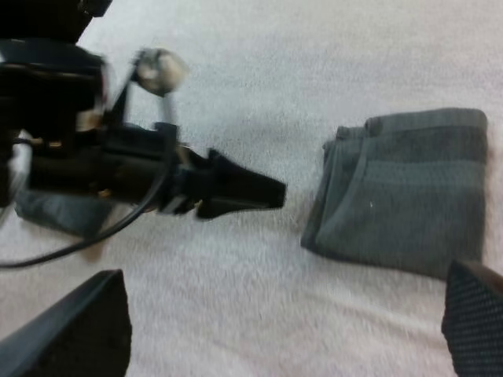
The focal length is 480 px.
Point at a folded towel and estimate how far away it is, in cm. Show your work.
Pixel: (409, 196)
Edge pixels: (319, 184), (485, 196)
Size in the image = √((485 - 319)² + (196 - 184)²) = 166 px
Physical size ≈ 15.9 cm
Depth = focal length × physical size / size in the image = 480 × 15.9 / 166 = 46.0 cm
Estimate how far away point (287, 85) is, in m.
0.591
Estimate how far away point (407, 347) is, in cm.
41.0
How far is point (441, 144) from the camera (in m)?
0.470
